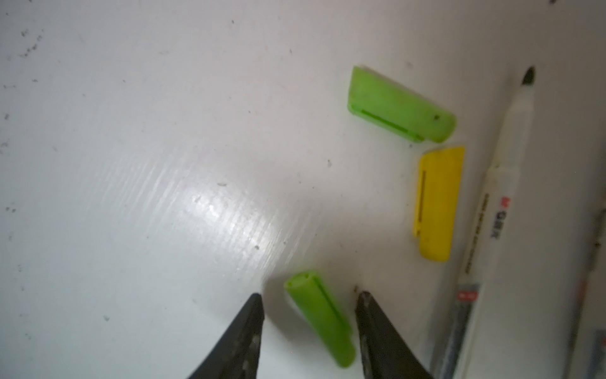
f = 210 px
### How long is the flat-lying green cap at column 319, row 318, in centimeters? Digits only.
4.5

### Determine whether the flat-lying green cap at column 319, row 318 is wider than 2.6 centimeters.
No.

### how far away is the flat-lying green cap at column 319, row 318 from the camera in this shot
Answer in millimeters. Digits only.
93

